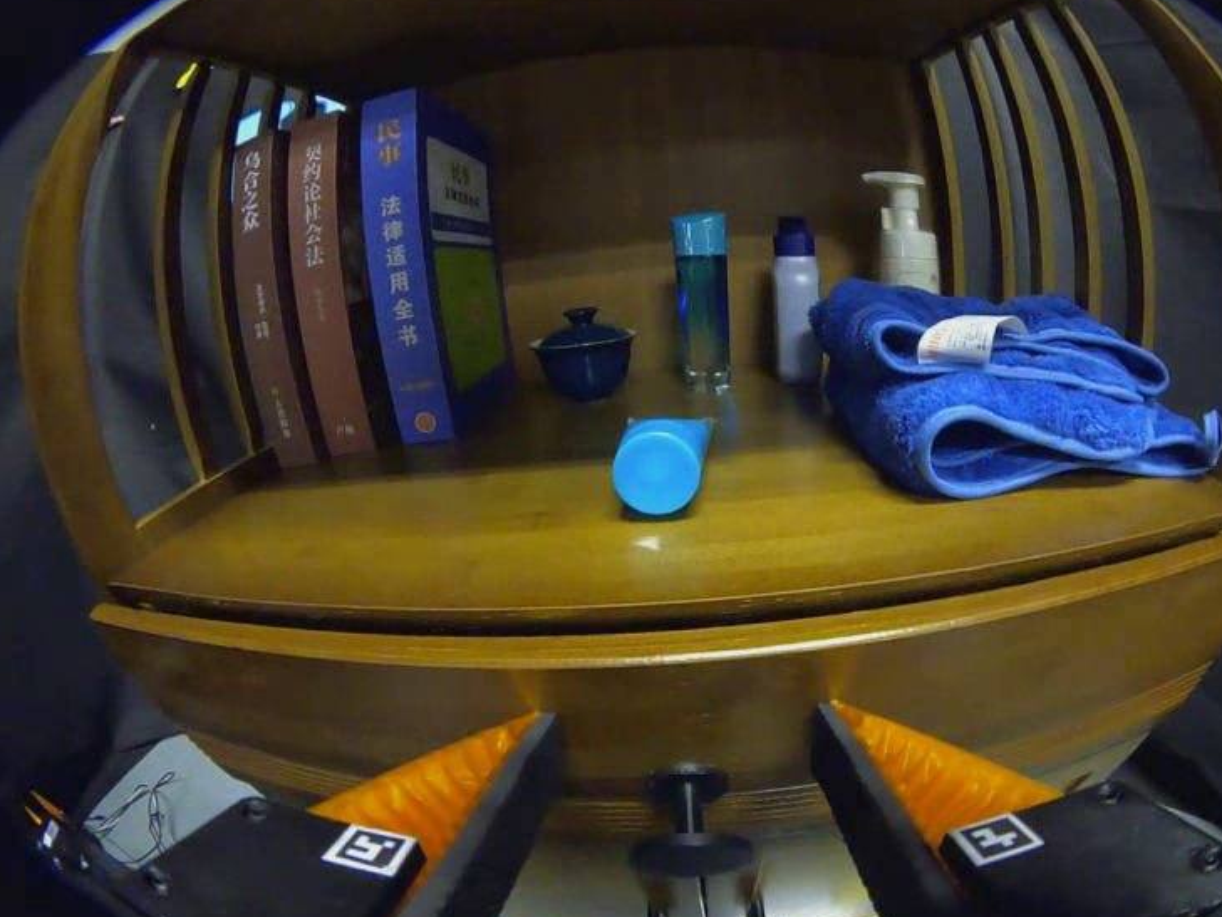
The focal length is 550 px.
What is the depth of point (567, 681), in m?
0.123
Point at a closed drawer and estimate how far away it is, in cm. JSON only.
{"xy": [1021, 681], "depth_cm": 13.1}
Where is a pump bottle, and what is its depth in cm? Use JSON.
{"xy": [902, 230], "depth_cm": 35.2}
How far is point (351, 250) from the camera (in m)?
0.267
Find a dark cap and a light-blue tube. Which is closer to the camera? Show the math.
Dark cap: pixel (795, 235), depth ≈ 36.1 cm
Light-blue tube: pixel (664, 463), depth ≈ 18.7 cm
Depths: 18.7 < 36.1
Closer: light-blue tube
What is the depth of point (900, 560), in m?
0.148
